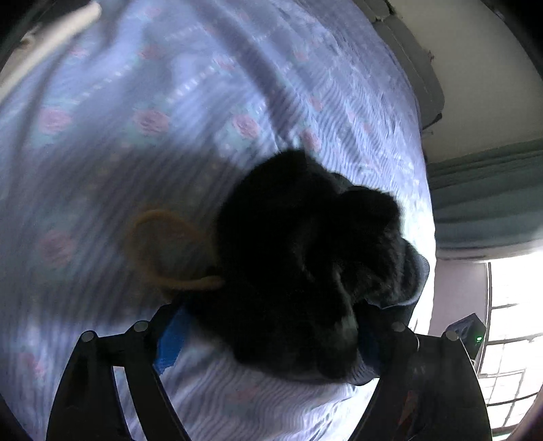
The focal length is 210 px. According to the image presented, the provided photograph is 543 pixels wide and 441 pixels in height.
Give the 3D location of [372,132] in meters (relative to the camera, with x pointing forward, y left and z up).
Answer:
(0.296, -0.178, 0.168)

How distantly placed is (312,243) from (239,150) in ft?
0.274

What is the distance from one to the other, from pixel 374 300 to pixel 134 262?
0.393ft

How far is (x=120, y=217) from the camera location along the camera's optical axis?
8.6 cm

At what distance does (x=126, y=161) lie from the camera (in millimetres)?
88

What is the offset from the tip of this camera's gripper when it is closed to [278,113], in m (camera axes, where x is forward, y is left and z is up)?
(0.027, -0.009, 0.134)

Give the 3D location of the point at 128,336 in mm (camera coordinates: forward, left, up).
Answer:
(62, 56, -43)

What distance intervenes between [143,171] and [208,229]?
0.050m

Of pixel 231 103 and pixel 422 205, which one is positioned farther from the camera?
pixel 422 205

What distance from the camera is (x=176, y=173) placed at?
106 millimetres

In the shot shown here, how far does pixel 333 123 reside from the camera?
21.5 cm

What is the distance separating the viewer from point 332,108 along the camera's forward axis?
0.220m

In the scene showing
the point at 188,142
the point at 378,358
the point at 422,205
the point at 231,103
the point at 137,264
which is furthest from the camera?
the point at 422,205

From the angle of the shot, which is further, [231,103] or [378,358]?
[231,103]

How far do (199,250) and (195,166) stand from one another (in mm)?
49

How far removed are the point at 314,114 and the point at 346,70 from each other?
230 millimetres

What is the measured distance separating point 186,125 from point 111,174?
55 mm

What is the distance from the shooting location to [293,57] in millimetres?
189

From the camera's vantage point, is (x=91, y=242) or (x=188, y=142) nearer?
(x=91, y=242)

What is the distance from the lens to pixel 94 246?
76mm

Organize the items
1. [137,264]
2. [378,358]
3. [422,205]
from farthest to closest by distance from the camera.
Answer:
[422,205] → [137,264] → [378,358]

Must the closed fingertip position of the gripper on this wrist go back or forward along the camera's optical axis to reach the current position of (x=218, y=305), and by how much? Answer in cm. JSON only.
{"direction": "back", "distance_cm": 3.0}

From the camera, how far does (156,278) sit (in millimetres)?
95

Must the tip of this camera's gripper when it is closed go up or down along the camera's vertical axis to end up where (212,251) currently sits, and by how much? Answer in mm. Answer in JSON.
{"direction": "up", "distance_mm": 23}

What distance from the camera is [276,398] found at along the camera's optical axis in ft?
0.441

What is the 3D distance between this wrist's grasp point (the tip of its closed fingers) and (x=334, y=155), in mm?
152

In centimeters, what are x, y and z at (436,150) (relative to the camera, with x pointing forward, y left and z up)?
(153.3, -177.7, 84.4)
